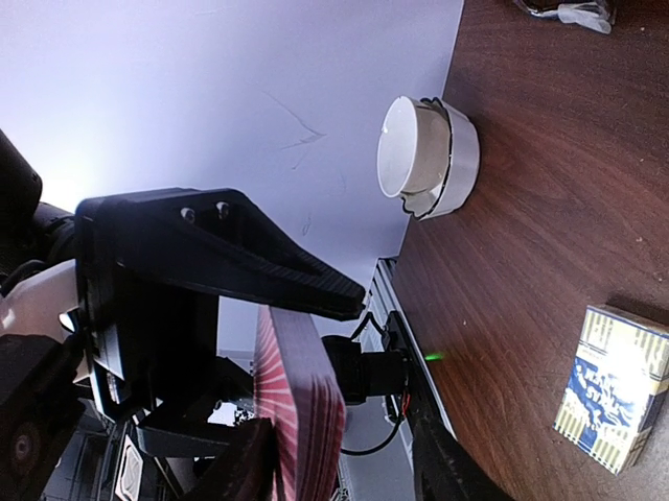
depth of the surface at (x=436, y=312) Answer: About 42.0cm.
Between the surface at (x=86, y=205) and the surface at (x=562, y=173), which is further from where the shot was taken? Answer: The surface at (x=562, y=173).
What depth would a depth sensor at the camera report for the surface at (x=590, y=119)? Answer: About 20.0cm.
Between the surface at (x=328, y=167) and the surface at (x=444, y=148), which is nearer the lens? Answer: The surface at (x=444, y=148).
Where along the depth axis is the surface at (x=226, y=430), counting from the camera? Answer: About 12.5cm.
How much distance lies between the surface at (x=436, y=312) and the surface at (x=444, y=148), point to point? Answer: About 20.0cm.
